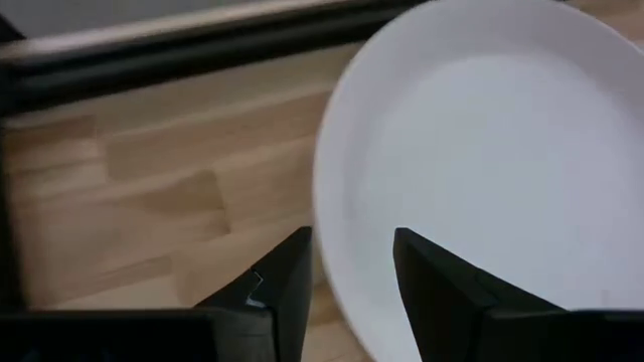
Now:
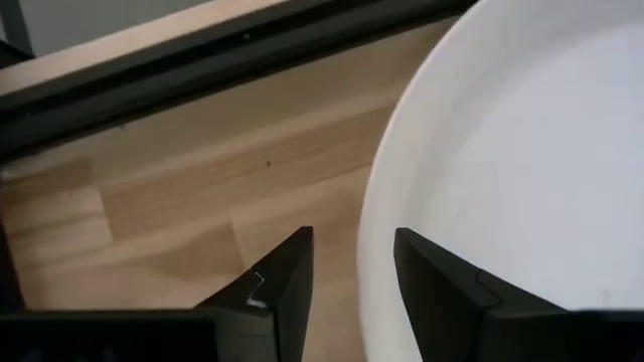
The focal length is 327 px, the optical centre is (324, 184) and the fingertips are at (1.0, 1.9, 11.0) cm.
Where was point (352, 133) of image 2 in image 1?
[300, 110]
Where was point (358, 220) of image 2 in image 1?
[311, 182]
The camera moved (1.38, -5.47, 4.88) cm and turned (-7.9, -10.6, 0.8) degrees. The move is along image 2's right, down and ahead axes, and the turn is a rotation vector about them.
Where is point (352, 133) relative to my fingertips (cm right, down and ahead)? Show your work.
Same point in image 1: (300, 110)
Lens distortion: small
With the camera's turn undone = (300, 110) rotated by (7.9, 10.6, -0.8) degrees = (360, 60)
Shift in y = 60 − 133 = -73 px
Pixels from centre = 60 − 184 = -124 px
Depth = (focal length × move down − pixels from centre × move ahead) / shift = (327 × (-5.47) − (-124) × 4.88) / (-73) = (-1788.69 − (-605.12)) / (-73) = -1183.57 / (-73) = 16.2 cm
Right of the camera = (x − centre x) × depth / focal length = (352 − 324) × 16.2 / 327 = 1.4 cm
Down from the camera = (y − centre y) × depth / focal length = (133 − 184) × 16.2 / 327 = -2.5 cm
Offset = (right, down, depth) − fingertips = (1.4, -2.5, 16.2) − (1.0, 1.9, 11.0) = (0.4, -4.4, 5.2) cm
Between the fingers? no
